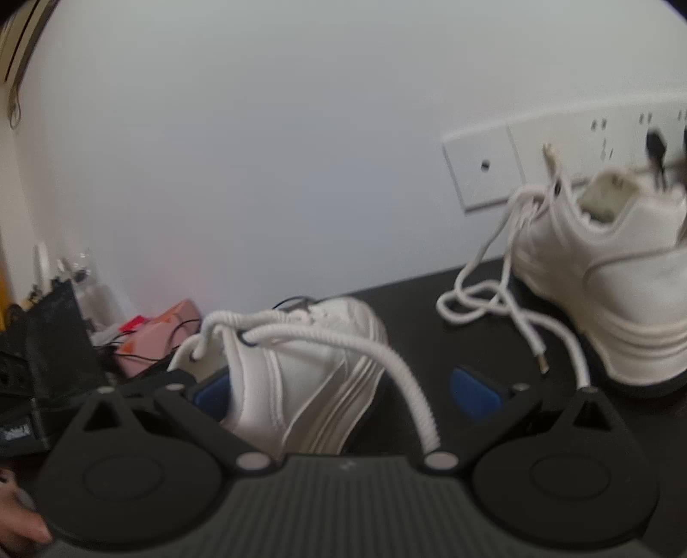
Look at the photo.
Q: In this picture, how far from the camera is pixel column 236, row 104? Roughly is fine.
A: 41 cm.
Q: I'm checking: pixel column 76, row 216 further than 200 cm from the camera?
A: No.
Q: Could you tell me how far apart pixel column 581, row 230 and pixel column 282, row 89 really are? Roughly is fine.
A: 41 cm.
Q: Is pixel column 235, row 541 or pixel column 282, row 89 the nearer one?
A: Pixel column 235, row 541.
